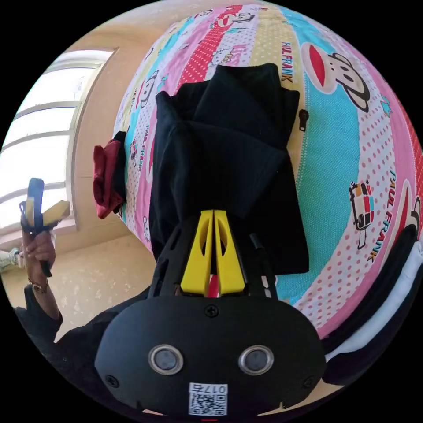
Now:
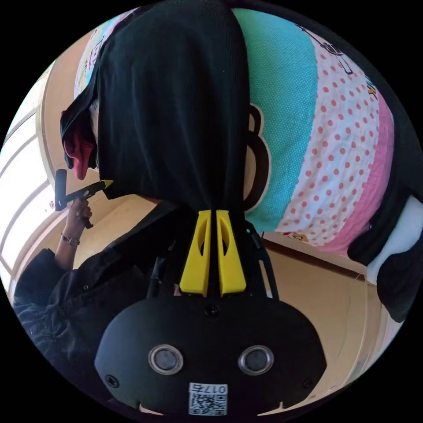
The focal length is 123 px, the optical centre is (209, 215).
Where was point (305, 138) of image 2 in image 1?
[297, 297]
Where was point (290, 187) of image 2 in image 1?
hidden
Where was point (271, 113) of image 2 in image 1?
[283, 281]
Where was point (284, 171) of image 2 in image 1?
hidden
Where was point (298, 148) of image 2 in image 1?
[290, 301]
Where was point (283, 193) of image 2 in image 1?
hidden
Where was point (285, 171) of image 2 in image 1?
hidden
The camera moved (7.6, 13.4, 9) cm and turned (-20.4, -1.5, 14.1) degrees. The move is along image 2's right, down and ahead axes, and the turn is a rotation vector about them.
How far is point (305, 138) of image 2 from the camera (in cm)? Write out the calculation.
In image 1: (297, 297)
Lens distortion: too large to triangulate
Depth by eye ≈ 10.4 cm
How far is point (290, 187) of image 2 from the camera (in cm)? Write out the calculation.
In image 1: hidden, so can't triangulate
Depth by eye ≈ 14.5 cm
